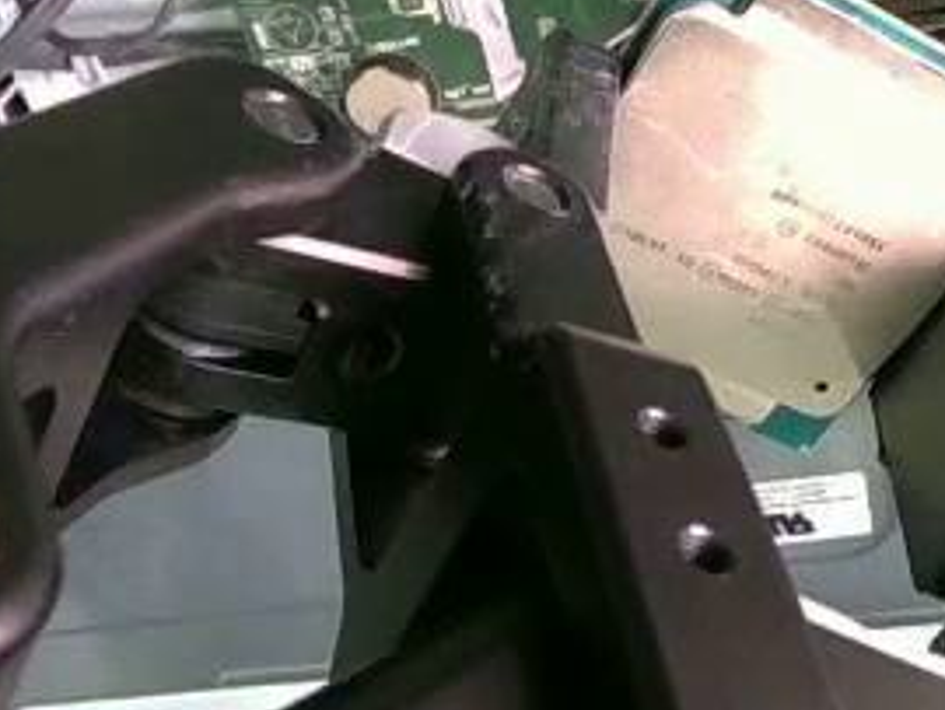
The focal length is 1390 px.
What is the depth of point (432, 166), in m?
0.12
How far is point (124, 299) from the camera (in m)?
0.09
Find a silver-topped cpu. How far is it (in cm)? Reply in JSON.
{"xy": [796, 211], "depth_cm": 14.7}
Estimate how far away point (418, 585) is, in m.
0.10
